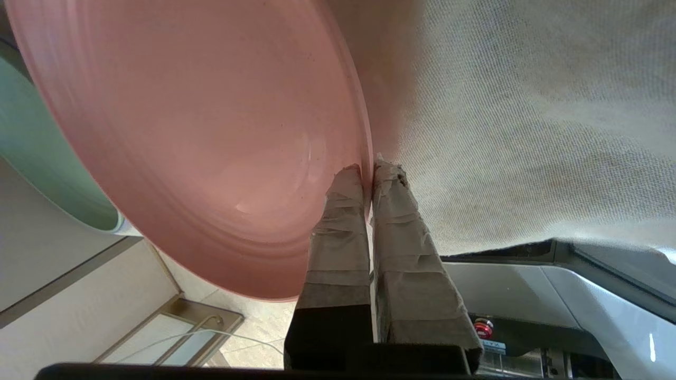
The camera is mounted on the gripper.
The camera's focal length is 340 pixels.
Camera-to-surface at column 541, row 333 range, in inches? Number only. 16.7
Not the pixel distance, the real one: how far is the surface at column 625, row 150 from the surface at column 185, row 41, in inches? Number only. 7.9
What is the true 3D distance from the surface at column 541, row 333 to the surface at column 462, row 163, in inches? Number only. 15.6
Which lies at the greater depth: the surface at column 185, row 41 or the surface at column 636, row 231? surface at column 185, row 41
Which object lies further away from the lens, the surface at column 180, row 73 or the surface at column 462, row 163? surface at column 180, row 73
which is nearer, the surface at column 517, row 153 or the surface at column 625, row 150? surface at column 625, row 150
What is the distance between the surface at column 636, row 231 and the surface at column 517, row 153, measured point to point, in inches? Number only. 2.2
